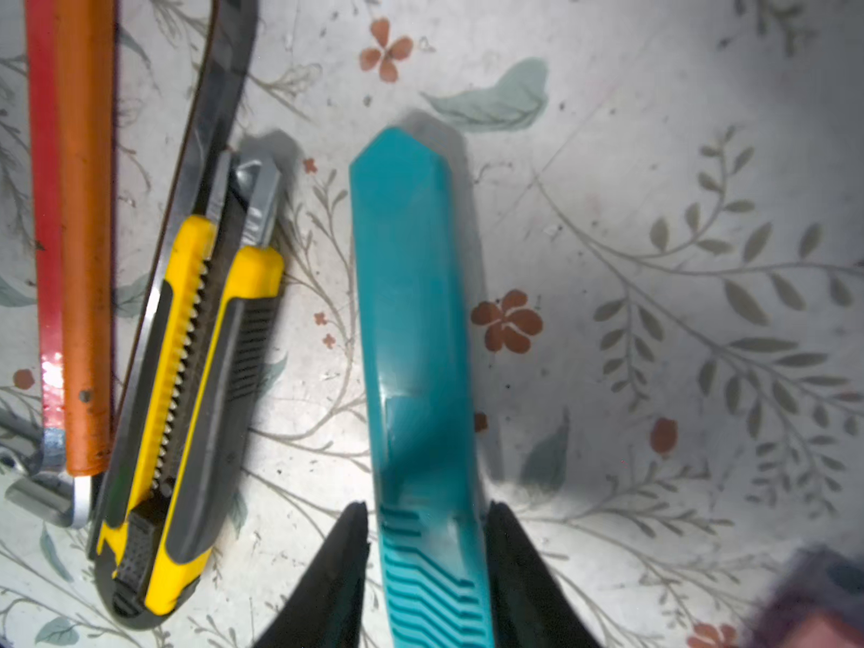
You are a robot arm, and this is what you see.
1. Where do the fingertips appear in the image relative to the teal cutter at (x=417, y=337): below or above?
The fingertips appear below the teal cutter at (x=417, y=337) in the image.
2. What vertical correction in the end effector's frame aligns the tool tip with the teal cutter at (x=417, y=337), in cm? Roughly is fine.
It's 4cm up.
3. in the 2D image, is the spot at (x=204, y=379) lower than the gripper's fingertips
No.
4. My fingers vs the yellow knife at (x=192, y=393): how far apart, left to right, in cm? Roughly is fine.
7cm left, roughly.
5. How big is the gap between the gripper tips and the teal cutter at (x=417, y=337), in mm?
46mm, roughly.
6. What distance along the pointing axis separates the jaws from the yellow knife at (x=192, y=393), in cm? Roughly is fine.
3cm along the approach axis.
